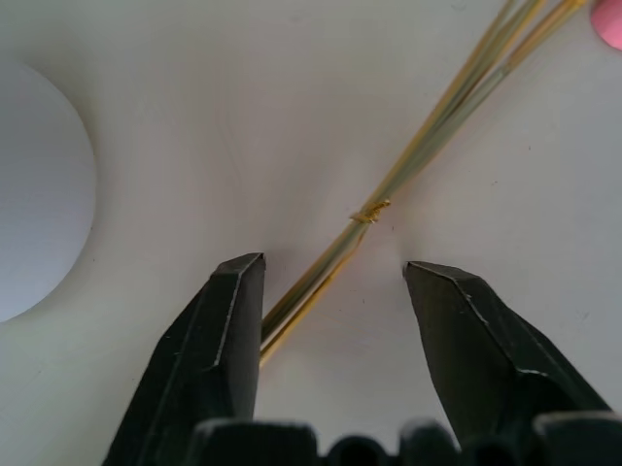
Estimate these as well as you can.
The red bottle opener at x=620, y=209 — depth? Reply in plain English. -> This photo doesn't show any red bottle opener.
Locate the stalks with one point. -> x=389, y=190
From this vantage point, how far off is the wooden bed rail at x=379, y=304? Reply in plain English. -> I can't find the wooden bed rail in this picture.
